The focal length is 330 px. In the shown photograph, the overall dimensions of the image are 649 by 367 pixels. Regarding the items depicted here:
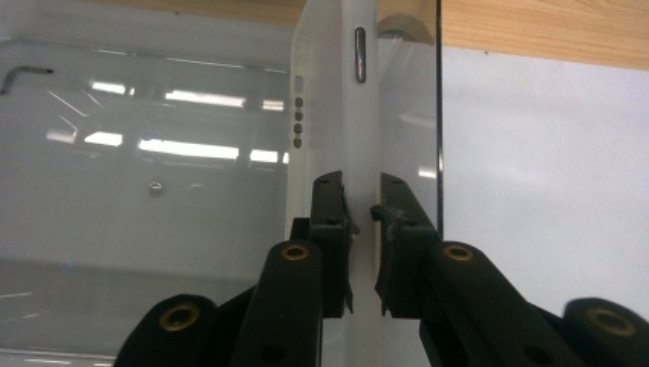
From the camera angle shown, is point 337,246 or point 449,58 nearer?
point 337,246

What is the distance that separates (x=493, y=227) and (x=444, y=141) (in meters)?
0.057

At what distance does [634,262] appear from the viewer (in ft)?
0.625

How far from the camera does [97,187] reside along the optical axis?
176mm

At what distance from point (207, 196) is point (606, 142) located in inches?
9.66

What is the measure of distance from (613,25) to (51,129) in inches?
15.29

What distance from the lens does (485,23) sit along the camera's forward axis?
0.247m

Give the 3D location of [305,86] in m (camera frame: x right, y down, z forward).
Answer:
(-0.011, -0.055, 0.190)

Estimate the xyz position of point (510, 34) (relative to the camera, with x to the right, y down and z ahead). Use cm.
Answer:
(13.9, -11.1, 24.6)

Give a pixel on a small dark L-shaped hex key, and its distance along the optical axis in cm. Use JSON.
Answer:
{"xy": [31, 71], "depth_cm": 18.8}

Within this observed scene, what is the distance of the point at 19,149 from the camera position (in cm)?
17.8

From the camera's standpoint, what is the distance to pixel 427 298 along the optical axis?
0.073m

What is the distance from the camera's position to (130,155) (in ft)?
0.596

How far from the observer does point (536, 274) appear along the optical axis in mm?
184

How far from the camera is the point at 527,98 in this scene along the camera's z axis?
0.211 m

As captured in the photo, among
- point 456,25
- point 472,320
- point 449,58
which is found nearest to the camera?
point 472,320

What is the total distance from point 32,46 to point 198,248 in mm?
154

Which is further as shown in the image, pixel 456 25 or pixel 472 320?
pixel 456 25
